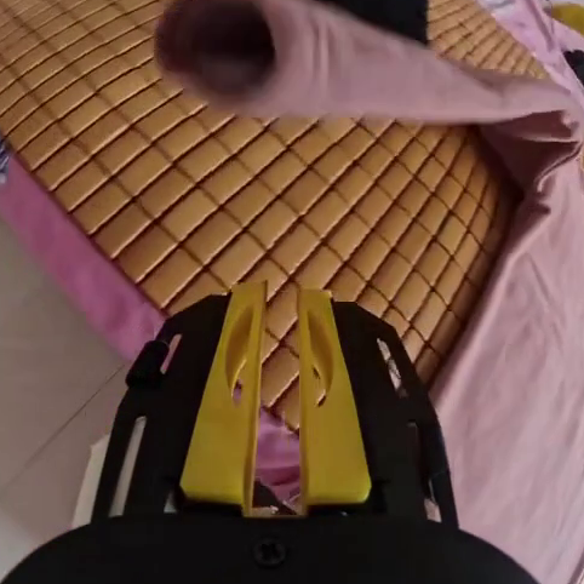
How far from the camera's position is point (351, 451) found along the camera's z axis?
0.070 metres

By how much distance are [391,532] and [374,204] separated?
0.348 metres

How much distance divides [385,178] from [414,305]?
149 millimetres

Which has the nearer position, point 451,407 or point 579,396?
point 451,407

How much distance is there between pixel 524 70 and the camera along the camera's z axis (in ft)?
2.015

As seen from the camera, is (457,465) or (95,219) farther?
(457,465)

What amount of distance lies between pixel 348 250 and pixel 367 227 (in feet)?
0.122

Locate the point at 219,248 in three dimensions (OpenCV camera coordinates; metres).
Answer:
(-0.065, -0.038, 0.300)

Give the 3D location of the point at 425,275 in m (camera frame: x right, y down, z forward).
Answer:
(0.148, -0.018, 0.360)

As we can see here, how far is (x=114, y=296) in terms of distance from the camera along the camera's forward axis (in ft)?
0.907

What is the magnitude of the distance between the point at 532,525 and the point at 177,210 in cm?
62.0

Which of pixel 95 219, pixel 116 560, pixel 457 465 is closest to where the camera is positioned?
pixel 116 560

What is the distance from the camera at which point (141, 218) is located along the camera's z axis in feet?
0.939

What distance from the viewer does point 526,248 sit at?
40.9 cm

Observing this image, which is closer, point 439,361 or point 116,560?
point 116,560

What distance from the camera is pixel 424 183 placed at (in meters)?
0.390

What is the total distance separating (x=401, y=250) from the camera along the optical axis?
0.358 meters

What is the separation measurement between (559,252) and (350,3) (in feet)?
1.705

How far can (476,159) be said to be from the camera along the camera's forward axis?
440 mm

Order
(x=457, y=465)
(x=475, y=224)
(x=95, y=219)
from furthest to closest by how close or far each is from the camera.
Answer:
(x=475, y=224), (x=457, y=465), (x=95, y=219)

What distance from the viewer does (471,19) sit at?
59.5 cm

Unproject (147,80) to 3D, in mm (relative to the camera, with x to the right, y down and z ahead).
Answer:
(-157, -230, 310)

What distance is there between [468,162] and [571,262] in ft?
0.891
